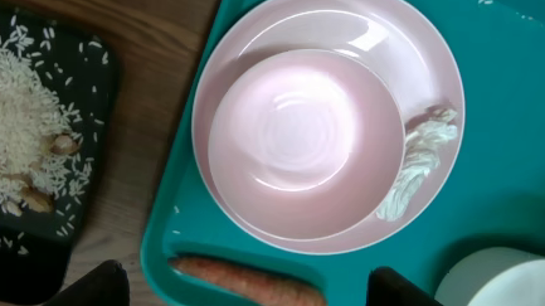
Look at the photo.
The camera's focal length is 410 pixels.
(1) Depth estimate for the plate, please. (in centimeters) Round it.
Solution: 28cm
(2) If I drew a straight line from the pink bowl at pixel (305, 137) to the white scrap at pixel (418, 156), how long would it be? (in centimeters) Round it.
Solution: 8cm
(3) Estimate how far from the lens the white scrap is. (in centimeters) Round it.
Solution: 28cm
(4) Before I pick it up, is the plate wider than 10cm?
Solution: Yes
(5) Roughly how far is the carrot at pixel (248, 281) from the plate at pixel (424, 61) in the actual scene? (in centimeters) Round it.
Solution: 20cm
